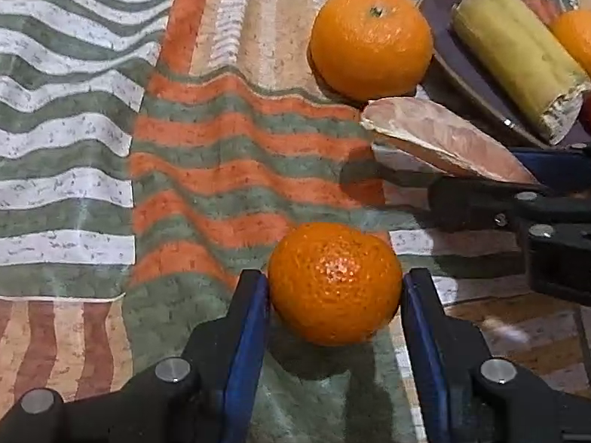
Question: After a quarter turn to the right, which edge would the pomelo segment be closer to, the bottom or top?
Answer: Bottom

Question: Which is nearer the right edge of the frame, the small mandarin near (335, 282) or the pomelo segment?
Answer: The pomelo segment

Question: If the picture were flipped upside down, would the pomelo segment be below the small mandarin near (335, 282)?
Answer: Yes

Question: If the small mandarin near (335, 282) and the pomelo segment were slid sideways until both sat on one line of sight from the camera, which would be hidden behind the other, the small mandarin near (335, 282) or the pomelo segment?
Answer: The pomelo segment

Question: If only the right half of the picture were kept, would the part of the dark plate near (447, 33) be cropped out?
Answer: No

